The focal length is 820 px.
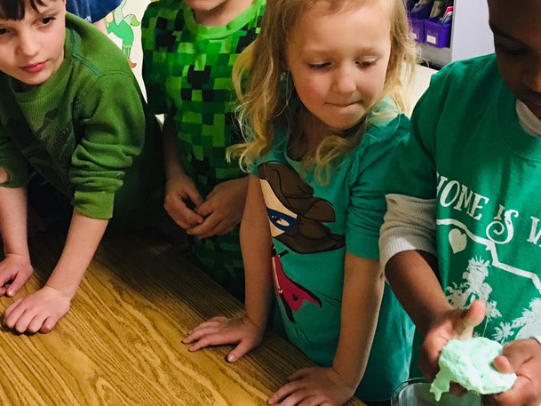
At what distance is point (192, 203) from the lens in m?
1.39

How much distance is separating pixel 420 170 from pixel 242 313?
0.38 m

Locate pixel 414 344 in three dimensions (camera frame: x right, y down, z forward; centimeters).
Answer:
(18, 18, 104)

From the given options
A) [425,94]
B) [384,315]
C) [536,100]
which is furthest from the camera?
[384,315]

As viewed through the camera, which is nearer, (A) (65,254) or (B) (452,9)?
(A) (65,254)

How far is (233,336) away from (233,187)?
11.4 inches

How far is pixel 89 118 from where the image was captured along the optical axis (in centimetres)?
130

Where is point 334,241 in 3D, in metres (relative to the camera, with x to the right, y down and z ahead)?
(0.09, 0.05, 1.15)

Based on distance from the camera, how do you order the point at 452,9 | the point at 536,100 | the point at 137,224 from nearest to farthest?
the point at 536,100 → the point at 137,224 → the point at 452,9

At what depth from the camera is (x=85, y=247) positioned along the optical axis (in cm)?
131

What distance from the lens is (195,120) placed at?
4.50 ft

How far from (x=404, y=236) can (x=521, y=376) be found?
267mm

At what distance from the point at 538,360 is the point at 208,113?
29.2 inches

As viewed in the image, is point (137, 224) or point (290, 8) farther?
point (137, 224)

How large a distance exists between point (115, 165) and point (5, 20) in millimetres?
274

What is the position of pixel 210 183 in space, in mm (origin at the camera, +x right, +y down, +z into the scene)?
(-104, -34, 1422)

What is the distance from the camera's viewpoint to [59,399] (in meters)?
1.07

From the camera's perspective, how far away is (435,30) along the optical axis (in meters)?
4.96

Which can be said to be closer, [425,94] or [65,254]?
[425,94]

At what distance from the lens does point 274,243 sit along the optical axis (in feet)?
4.01

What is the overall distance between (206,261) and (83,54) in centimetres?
44

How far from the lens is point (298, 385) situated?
1052 mm

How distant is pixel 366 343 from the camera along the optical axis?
1.09 m
